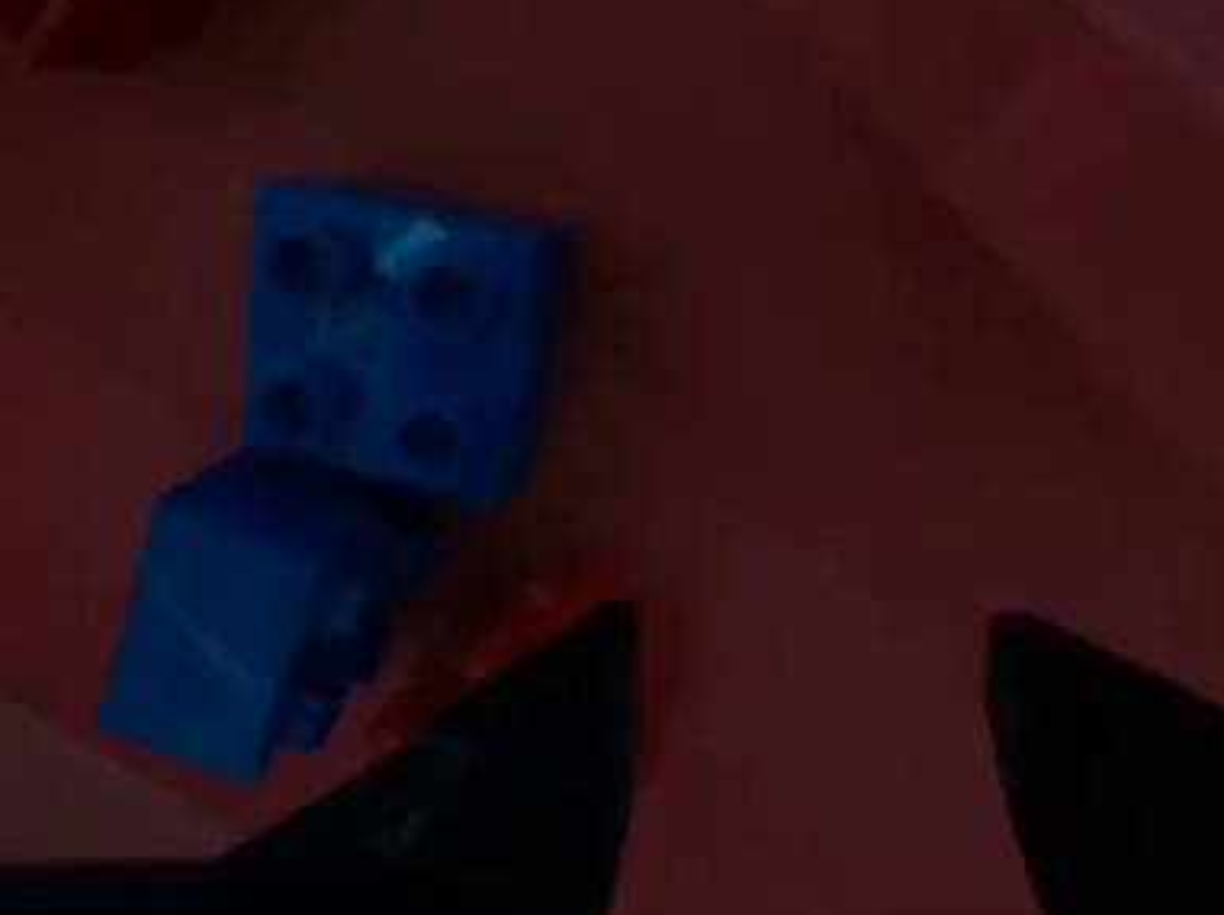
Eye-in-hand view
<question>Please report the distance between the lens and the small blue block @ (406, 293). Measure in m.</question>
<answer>0.112 metres</answer>
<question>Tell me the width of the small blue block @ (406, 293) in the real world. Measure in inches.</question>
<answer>1.3 inches</answer>
